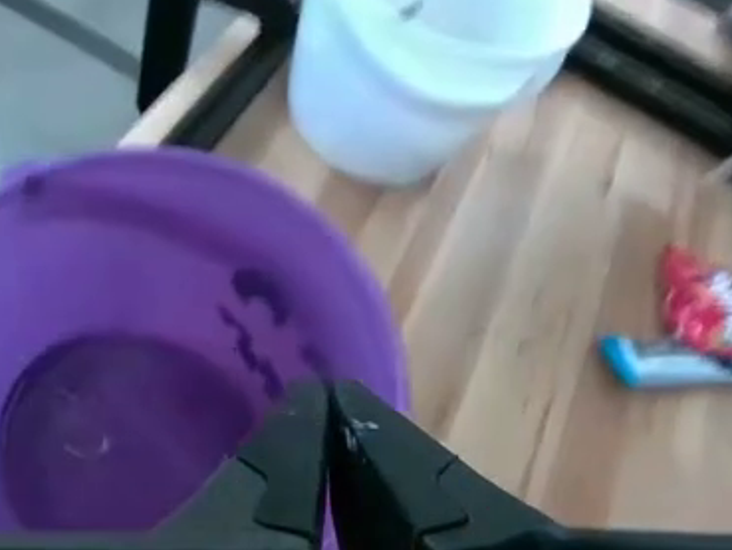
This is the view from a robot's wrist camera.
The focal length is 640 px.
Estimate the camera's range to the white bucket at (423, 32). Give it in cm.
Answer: 29.0 centimeters
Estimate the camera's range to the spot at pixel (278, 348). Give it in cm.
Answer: 25.9 centimeters
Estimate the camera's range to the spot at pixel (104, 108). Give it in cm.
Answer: 139.9 centimeters
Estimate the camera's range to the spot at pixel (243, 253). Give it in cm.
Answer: 24.4 centimeters
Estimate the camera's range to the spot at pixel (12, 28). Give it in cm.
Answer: 141.8 centimeters
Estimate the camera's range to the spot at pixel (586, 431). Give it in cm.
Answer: 35.9 centimeters
